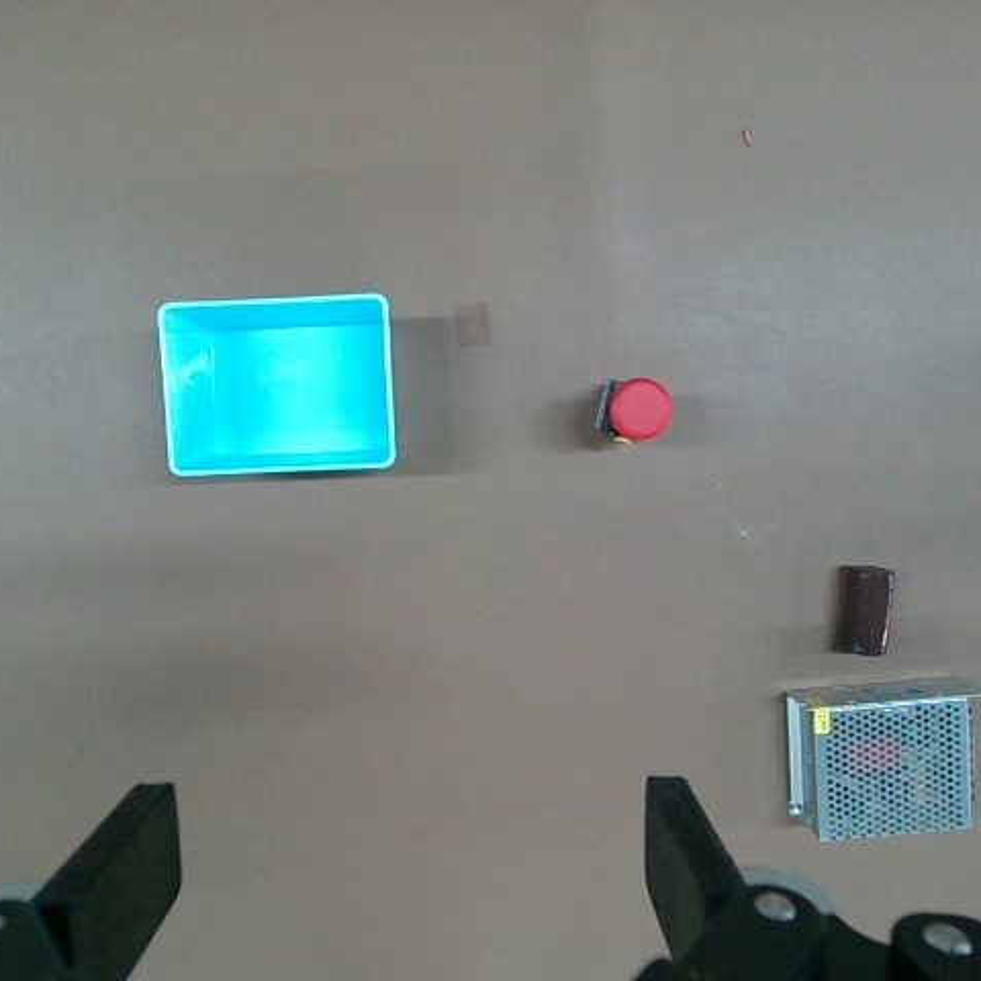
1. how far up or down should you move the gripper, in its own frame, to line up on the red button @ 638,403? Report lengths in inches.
It's 3.6 in up in the gripper's frame.
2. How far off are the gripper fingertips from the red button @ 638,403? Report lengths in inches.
It's 14.5 in.
